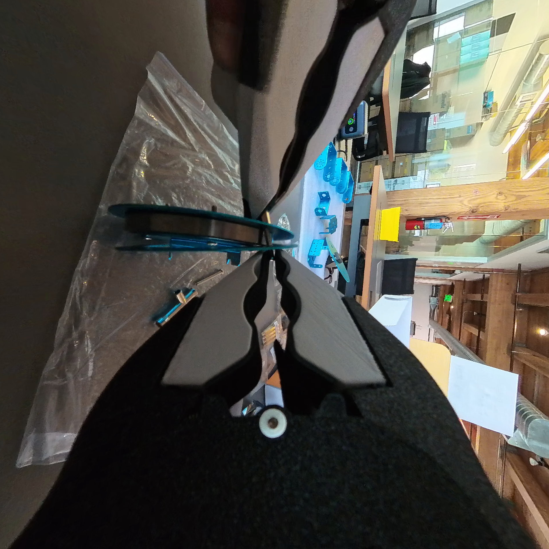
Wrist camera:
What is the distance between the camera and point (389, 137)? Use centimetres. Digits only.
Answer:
165.4
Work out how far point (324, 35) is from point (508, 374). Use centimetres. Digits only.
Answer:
132.9
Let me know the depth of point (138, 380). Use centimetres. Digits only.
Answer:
6.4
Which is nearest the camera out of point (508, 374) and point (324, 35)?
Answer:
point (324, 35)
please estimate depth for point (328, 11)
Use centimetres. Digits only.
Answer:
8.2
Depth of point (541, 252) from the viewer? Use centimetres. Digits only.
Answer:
350.3
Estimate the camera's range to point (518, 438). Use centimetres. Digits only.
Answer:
322.1
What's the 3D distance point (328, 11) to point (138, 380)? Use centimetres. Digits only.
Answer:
13.5
